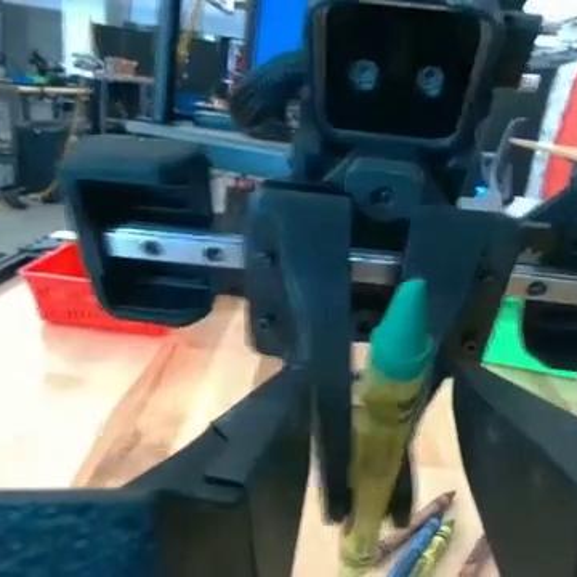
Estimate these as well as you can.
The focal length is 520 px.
### Need depth of the green-tipped yellow-green crayon @ (388,387) from the camera. (in centimeters) Reply in plain English.
Estimated at 10.8 cm.

